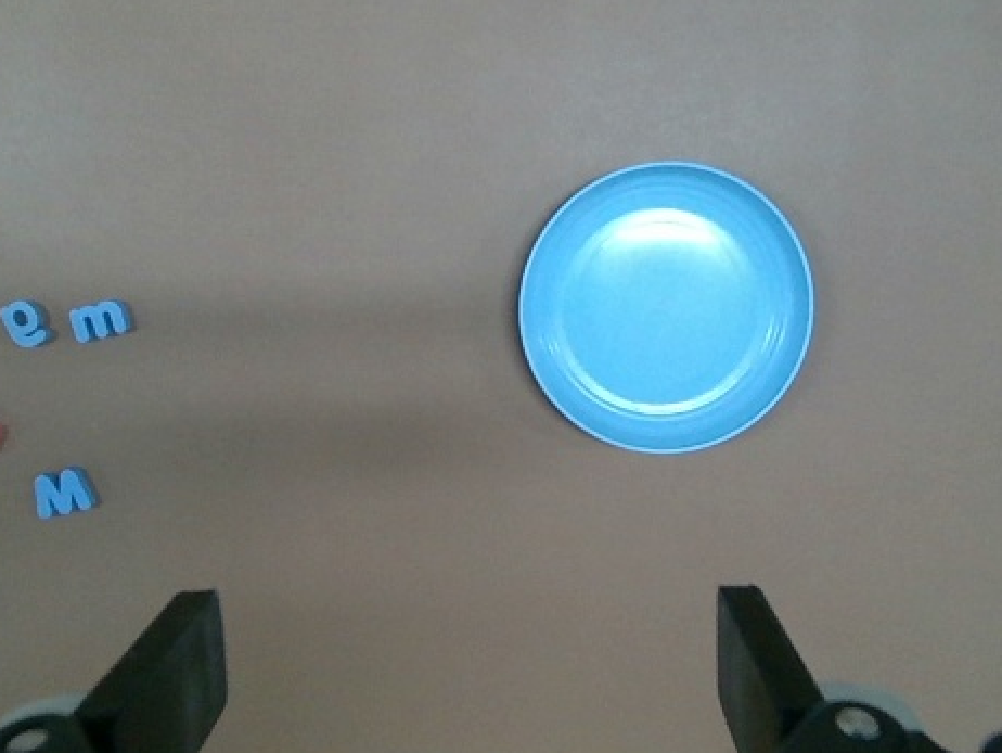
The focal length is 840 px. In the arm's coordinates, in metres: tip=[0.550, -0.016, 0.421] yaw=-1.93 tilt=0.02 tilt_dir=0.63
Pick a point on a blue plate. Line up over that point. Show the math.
Blue plate: pixel (664, 300)
Going straight down, the gripper lands at: (518, 316)
Offset right in the image ~ 0.102 m
Offset up in the image ~ 0.010 m
Image right, in the arm's axes = (cos(yaw), sin(yaw)) = (cos(-1.93), sin(-1.93)) = (-0.352, -0.936)
Image up, in the arm's axes = (-sin(yaw), cos(yaw)) = (0.936, -0.352)
Move = offset right * image right + offset up * image up = 0.102 * (-0.352, -0.936) + 0.010 * (0.936, -0.352) = (-0.027, -0.099) m
Goal = tip + move = (0.550, -0.016) + (-0.027, -0.099) = (0.523, -0.115) m
Distance to move = sqrt((-0.027)**2 + (-0.099)**2) = 0.103 m
Already lined up (within 0.02 m)? 0.103 >= 0.02, so no
